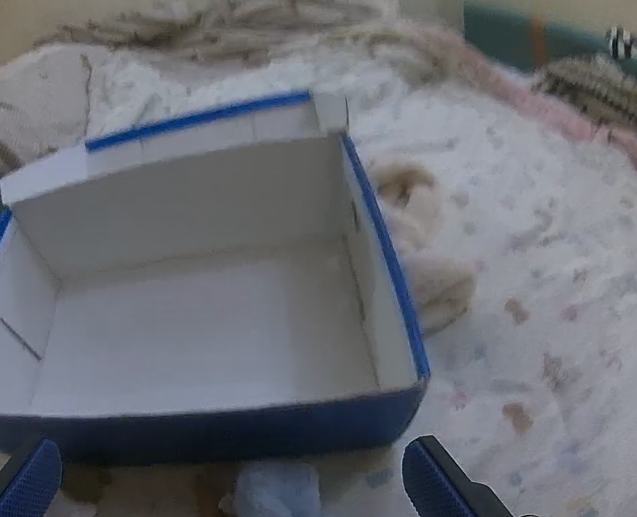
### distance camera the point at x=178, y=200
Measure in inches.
14.5 inches

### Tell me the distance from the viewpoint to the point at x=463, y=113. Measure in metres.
0.854 metres

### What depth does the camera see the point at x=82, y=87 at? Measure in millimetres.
935 millimetres

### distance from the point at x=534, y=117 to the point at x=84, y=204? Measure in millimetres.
919 millimetres

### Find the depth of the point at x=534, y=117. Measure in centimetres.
83.2 centimetres

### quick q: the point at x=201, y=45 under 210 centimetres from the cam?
yes

